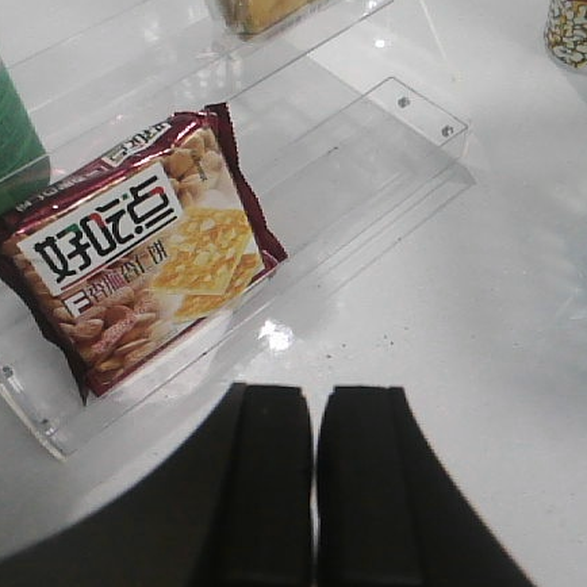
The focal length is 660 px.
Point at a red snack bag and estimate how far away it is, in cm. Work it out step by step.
Pixel: (145, 241)
Edges: (34, 314), (248, 186)
Size in pixels = √((248 − 34)² + (314 − 186)²) = 249 px
Physical size ≈ 13.7 cm
Distance = focal length × physical size / size in pixels = 660 × 13.7 / 249 = 36.3 cm
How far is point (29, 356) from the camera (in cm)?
41.7
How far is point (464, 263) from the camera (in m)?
0.453
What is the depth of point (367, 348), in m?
0.418
